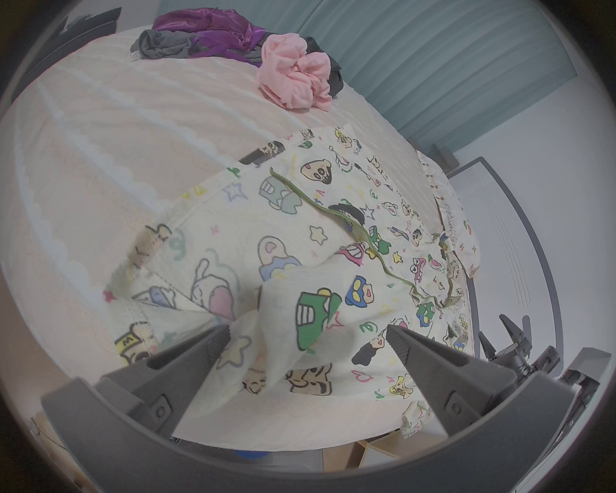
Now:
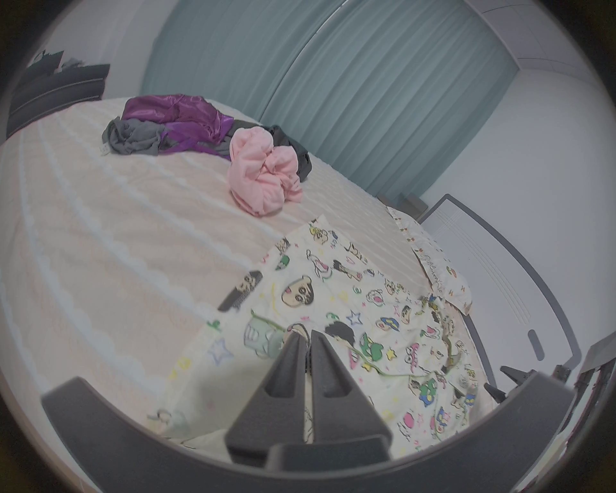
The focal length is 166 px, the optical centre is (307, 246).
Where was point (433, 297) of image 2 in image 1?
[445, 236]
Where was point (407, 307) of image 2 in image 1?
[419, 232]
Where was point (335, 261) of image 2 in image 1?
[356, 164]
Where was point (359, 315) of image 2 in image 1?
[373, 211]
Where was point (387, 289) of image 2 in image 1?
[403, 208]
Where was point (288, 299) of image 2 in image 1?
[307, 173]
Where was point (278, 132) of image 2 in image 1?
[312, 43]
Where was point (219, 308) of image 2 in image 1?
[241, 161]
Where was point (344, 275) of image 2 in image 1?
[363, 175]
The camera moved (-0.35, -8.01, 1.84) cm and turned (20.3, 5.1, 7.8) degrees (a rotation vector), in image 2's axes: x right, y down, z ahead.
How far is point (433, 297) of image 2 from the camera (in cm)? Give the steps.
Match in image 1: (445, 236)
Lens distortion: too large to triangulate
Estimated depth ≈ 38.9 cm
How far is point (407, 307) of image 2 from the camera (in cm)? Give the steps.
Match in image 1: (419, 232)
Lens distortion: too large to triangulate
Estimated depth ≈ 32.3 cm
